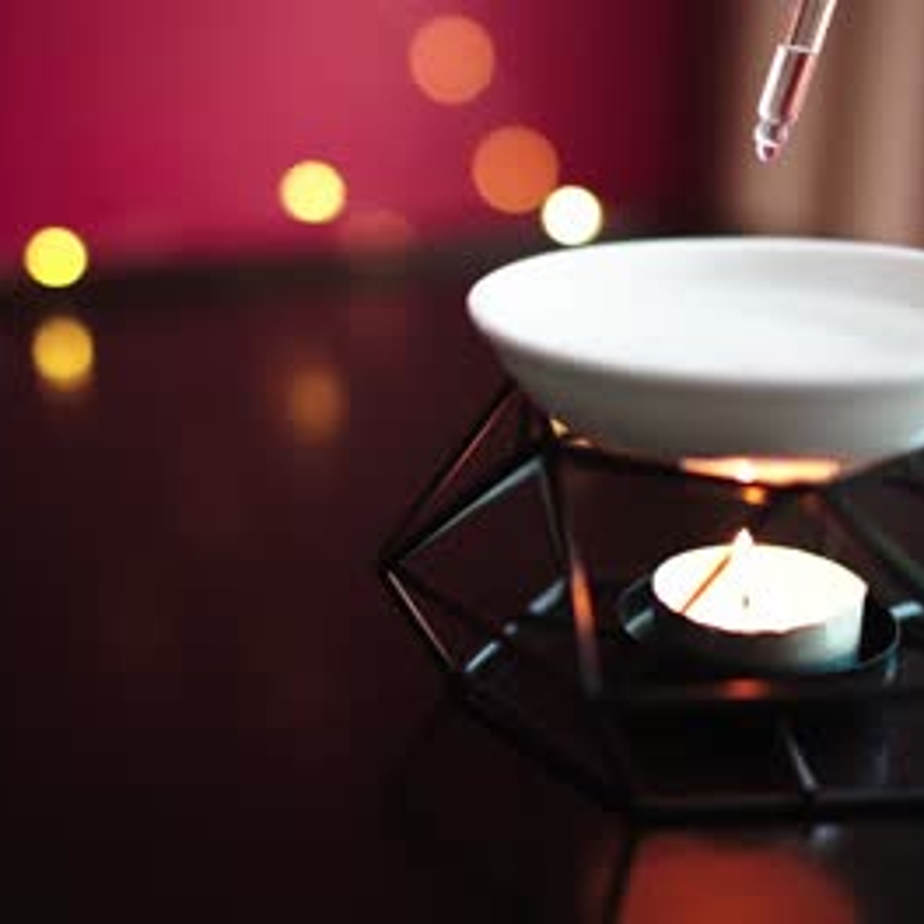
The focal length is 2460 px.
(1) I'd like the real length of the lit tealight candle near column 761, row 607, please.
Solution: 3.7 centimeters.
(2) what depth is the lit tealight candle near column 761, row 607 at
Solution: 44.2 centimeters.
